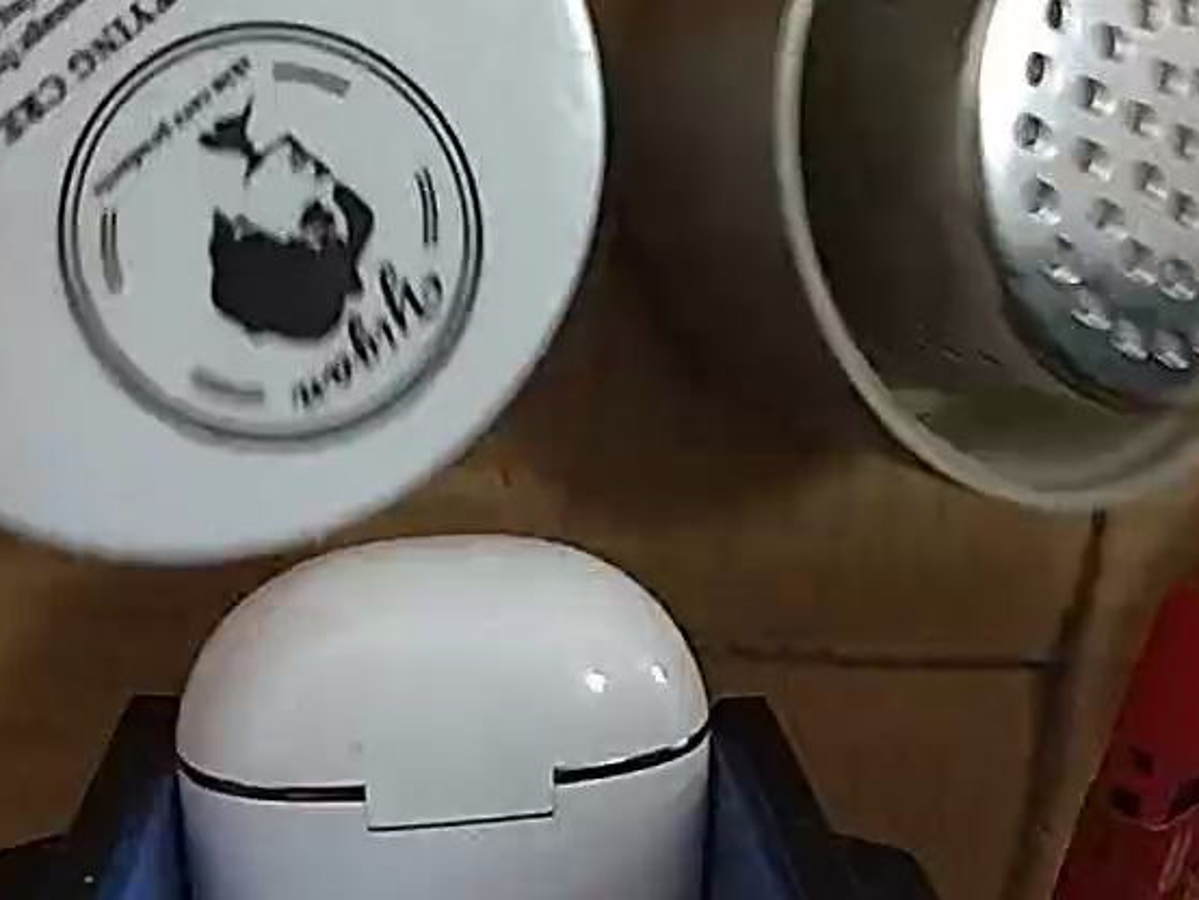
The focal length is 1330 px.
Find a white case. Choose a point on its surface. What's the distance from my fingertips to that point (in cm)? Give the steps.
Where the fingertips would meet: at (435, 728), depth ≈ 13.1 cm
White case: at (442, 816), depth ≈ 9.3 cm
Forward = object depth - fingertip depth = 9.3 - 13.1 = -3.8 cm
Right of the fingertips ≈ 0.1 cm
Down from the fingertips ≈ -0.3 cm
Straight-line distance = √(forward² + right² + down²) = √((-3.8)² + 0.1² + (-0.3)²) = 3.8 cm
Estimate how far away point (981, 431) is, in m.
0.11
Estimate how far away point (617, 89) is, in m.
0.14
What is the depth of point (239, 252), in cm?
9.3
